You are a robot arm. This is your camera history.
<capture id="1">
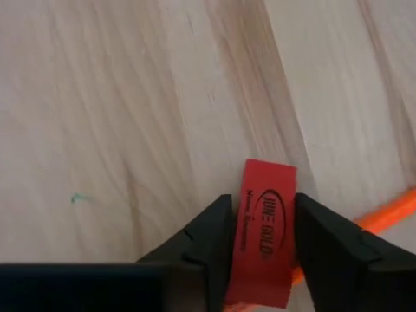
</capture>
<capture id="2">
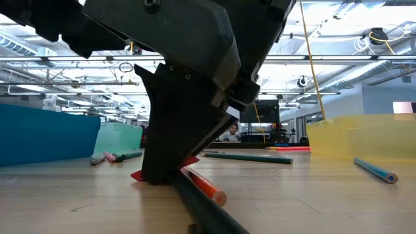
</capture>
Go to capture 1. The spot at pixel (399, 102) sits 9.1 cm from the camera.
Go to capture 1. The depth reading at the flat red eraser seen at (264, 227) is 8.7 cm.
